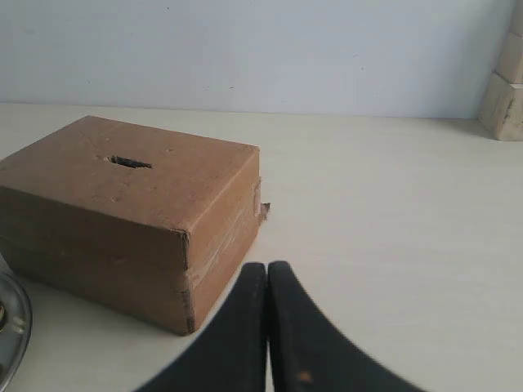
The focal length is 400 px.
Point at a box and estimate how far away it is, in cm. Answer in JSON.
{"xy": [123, 211], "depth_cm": 27.5}
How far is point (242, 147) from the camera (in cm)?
35.5
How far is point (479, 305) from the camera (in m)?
0.339
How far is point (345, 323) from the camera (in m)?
0.323
